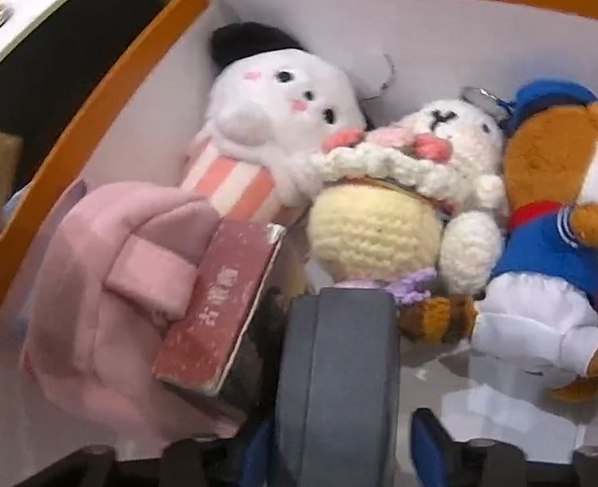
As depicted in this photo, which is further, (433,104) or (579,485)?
(433,104)

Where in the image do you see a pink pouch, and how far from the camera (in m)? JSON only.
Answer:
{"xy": [107, 283], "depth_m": 0.128}

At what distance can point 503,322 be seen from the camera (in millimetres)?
160

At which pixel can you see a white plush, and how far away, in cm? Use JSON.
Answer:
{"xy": [279, 116], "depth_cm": 21.0}

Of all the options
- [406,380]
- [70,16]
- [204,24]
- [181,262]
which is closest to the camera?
[181,262]

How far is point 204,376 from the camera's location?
5.40 inches

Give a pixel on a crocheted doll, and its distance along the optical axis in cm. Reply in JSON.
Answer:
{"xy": [373, 223], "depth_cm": 17.3}

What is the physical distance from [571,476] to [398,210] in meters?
0.11

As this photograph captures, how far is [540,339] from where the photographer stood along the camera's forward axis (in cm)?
15.1

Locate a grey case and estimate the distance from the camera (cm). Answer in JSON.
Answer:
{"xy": [332, 383], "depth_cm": 12.5}

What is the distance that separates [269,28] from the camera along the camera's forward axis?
0.752ft

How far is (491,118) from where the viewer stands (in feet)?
0.71

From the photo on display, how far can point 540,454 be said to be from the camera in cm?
17.3

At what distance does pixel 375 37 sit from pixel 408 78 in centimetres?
2.7

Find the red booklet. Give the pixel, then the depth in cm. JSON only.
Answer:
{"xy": [220, 305], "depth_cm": 14.7}

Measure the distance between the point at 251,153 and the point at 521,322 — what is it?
0.419ft

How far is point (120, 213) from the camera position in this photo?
13.6 centimetres

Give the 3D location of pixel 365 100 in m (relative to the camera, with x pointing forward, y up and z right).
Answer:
(0.254, 0.075, 0.034)

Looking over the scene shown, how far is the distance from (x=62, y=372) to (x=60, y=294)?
0.02m

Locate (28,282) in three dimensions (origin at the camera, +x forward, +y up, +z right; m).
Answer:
(0.162, -0.011, -0.098)

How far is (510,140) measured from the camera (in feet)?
0.66

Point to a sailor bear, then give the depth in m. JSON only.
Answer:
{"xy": [558, 252], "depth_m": 0.157}

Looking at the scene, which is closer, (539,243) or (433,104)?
(539,243)
